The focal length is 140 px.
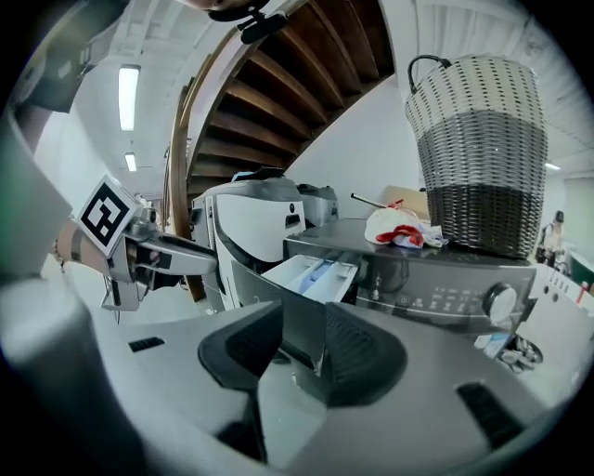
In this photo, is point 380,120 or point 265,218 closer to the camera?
point 265,218

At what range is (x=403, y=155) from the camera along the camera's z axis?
1.25 meters

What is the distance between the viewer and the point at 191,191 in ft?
4.09

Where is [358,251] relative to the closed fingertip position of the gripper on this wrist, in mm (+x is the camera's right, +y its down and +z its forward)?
(112, -16, 141)

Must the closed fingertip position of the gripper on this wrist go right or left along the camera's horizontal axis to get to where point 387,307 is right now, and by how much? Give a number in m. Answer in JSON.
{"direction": "right", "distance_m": 0.162}

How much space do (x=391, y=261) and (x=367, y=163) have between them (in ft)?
5.31

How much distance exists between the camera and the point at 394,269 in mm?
205

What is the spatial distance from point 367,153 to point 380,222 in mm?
1423

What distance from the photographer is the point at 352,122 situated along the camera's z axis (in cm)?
137.2

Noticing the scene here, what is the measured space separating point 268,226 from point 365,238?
1.431ft

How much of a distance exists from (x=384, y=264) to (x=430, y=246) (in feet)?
0.42

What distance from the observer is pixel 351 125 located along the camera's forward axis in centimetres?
139.1

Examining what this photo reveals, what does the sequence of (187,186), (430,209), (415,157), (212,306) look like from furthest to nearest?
(415,157), (187,186), (212,306), (430,209)

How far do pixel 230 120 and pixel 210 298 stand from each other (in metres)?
1.44

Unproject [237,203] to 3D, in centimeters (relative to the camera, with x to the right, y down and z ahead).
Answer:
(-29.0, -12.6, 57.6)

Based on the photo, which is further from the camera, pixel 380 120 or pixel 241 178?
pixel 380 120

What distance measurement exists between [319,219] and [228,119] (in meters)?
1.21

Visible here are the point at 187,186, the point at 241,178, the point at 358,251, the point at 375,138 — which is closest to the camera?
the point at 358,251

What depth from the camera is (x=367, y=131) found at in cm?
133.7

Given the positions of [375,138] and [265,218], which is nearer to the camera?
[265,218]

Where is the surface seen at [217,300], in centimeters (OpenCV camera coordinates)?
(-54.8, 44.6, 76.2)

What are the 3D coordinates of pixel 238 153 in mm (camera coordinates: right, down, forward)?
(-673, -822, 1286)

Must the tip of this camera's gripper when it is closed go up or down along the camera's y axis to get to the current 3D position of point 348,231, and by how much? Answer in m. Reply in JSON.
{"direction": "up", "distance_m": 0.052}

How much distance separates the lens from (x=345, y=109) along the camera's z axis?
4.367 feet

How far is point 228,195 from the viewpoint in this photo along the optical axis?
1.911ft

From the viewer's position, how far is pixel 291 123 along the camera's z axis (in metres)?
1.26

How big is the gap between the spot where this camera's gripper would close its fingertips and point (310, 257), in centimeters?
23.1
